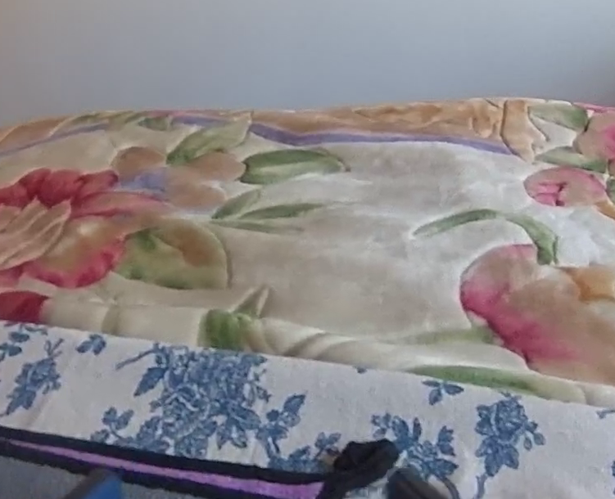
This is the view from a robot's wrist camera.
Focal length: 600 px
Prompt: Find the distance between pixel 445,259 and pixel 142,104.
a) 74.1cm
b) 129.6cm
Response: b

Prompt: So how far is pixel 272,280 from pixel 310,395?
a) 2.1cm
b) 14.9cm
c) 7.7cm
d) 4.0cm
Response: b

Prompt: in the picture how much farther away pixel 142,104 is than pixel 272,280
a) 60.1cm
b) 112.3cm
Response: b

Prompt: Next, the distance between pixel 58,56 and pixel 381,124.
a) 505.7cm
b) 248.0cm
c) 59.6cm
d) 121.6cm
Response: d

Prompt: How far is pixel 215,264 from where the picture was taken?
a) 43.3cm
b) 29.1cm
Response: a

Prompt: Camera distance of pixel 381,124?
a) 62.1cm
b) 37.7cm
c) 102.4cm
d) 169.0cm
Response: a

